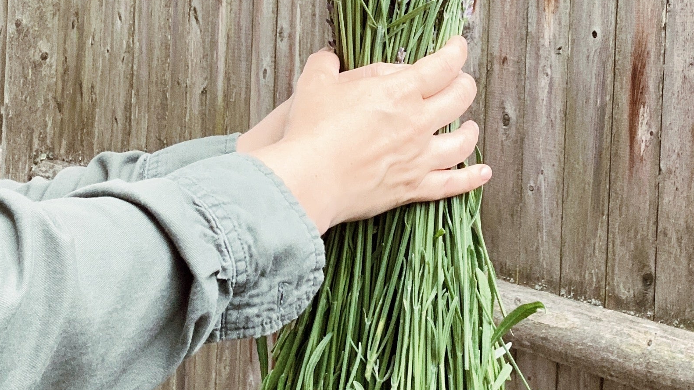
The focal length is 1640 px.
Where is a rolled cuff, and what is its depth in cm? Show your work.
Position in the image: (257, 242)
Edge pixels: (227, 139), (284, 326)
Size in the image = sqrt((284 - 227)^2 + (326 - 139)^2) = 195 px
True size: about 9.9 cm
Distance = focal length * true size / size in the image = 1640 * 9.9 / 195 = 83.3 cm
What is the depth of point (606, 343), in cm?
138.2
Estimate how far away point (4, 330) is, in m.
0.76
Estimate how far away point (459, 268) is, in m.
1.04
